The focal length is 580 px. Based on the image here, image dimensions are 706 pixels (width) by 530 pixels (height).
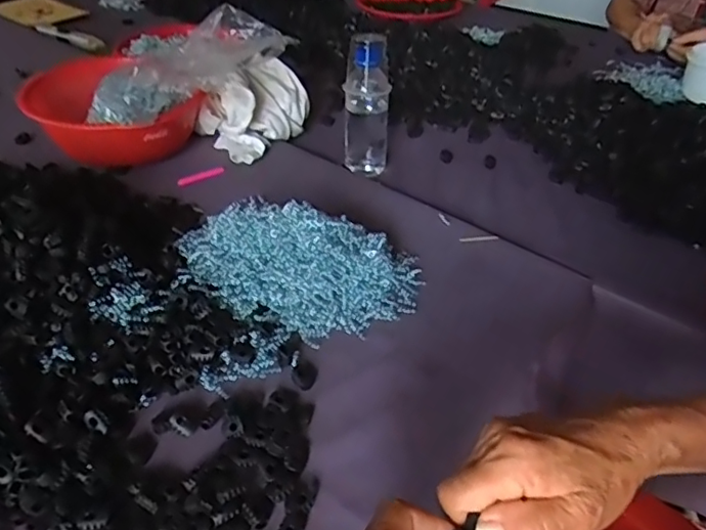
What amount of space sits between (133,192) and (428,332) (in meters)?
0.432

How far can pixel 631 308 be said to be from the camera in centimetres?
63.7

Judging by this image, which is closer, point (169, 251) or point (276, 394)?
point (276, 394)

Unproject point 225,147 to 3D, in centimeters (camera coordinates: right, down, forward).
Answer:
(-18.4, -16.9, 84.0)

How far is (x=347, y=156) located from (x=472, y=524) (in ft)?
2.051

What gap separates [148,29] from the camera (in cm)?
130.5

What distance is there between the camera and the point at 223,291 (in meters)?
0.568

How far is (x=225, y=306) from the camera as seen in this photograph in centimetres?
55.7

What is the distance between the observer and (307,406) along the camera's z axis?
0.494 m

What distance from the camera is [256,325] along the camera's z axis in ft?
1.770

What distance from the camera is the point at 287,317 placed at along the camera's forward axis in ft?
1.844

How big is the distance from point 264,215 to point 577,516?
1.339 ft

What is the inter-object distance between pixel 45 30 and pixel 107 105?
0.734m

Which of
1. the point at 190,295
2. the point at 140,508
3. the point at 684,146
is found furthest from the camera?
the point at 684,146

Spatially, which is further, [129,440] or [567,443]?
[129,440]

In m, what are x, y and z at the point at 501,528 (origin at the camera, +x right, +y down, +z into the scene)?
(0.072, 0.128, 0.283)

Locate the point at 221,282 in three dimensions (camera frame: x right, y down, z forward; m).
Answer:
(-0.130, 0.018, 0.574)

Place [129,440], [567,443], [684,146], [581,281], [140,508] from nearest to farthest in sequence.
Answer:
[567,443] < [140,508] < [129,440] < [581,281] < [684,146]

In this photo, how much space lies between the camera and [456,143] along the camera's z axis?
0.928m

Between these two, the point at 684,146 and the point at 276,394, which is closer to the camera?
the point at 276,394

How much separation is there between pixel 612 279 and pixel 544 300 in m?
0.081

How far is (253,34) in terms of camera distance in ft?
2.611

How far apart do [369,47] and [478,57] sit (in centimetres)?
44.9
